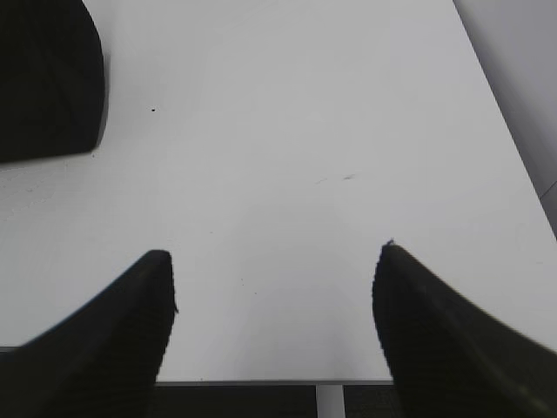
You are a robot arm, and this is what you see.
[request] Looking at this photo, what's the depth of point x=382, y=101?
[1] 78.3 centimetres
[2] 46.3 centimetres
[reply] [2] 46.3 centimetres
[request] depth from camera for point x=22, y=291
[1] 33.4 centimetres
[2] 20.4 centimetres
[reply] [1] 33.4 centimetres
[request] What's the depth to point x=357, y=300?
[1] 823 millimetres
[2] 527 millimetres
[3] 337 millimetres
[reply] [3] 337 millimetres
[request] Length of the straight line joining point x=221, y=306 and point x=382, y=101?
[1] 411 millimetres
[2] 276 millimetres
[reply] [2] 276 millimetres
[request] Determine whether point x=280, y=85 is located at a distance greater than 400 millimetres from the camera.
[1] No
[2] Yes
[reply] [2] Yes
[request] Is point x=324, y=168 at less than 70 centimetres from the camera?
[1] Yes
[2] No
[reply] [1] Yes
